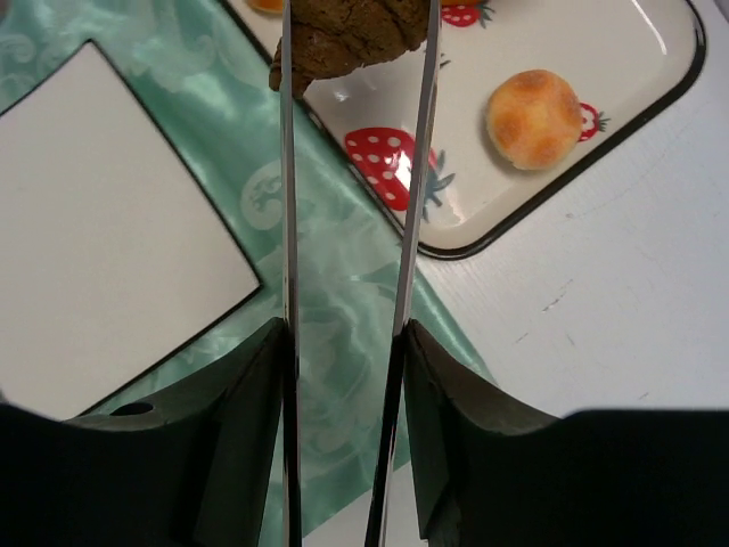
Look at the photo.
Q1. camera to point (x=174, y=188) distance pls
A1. Roughly 325 mm from the viewpoint.

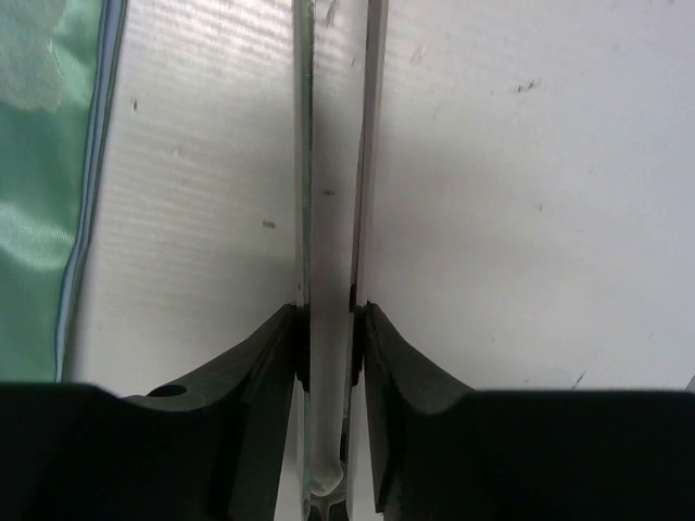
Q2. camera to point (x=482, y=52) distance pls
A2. Roughly 127 mm from the viewpoint.

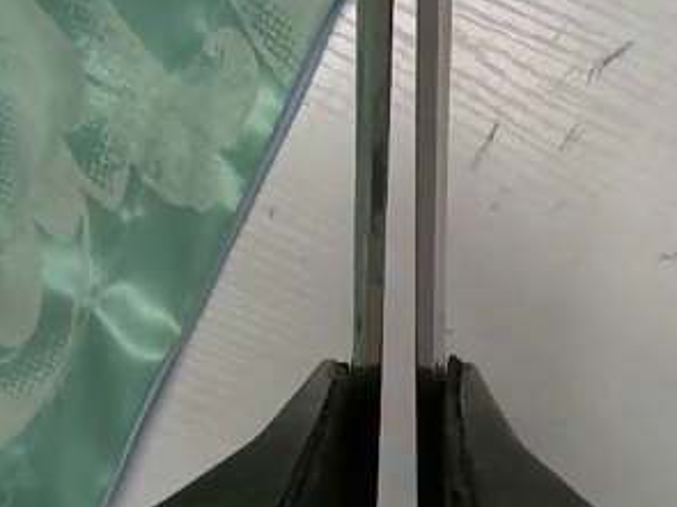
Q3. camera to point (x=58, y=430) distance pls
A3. Roughly 277 mm from the viewpoint.

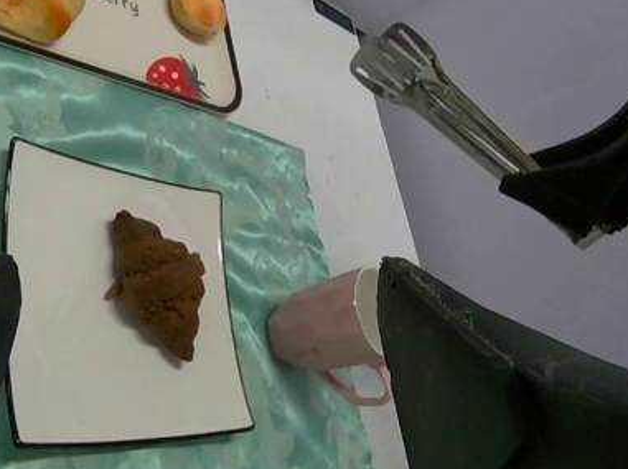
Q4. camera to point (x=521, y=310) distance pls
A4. Roughly 920 mm from the viewpoint.

